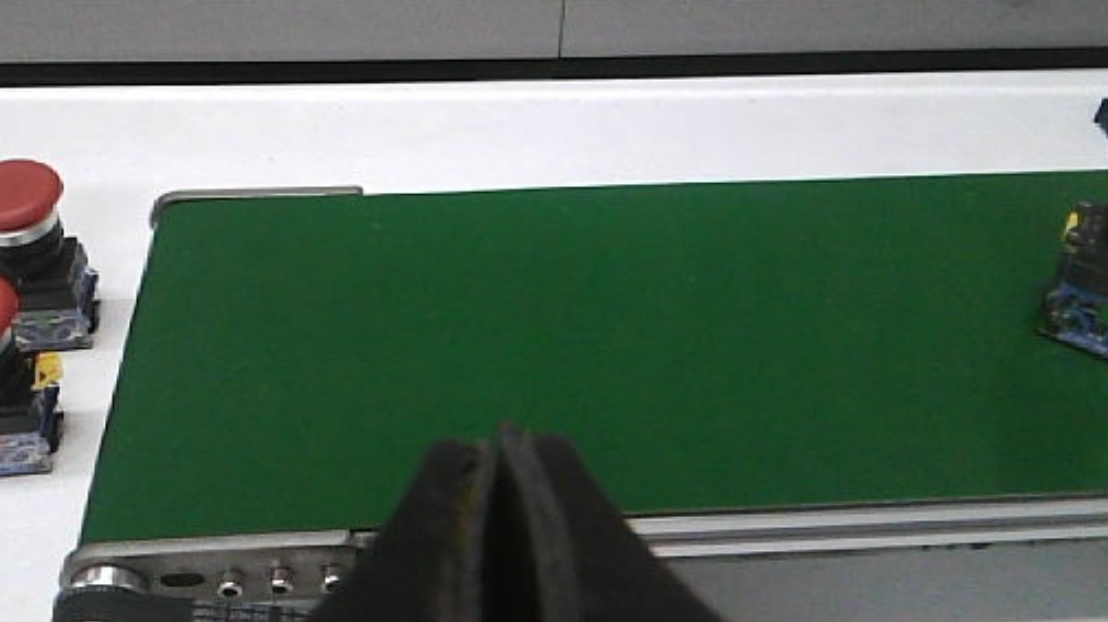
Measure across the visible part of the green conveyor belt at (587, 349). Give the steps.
Actual span ≈ 30.2 cm
Opposite edges: (122, 372), (1032, 329)
Apparent span = √((1032 − 122)² + (372 − 329)²) = 911 px
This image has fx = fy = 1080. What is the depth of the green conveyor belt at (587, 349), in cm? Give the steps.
Distance = focal length × actual span ÷ apparent span = 1080 × 30.2 ÷ 911 = 35.8 cm
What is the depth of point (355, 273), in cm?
38.2
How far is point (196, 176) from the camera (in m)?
0.527
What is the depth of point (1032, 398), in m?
0.345
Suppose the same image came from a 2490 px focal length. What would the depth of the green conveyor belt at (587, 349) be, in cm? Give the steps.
Distance = focal length × actual span ÷ apparent span = 2490 × 30.2 ÷ 911 = 82.5 cm
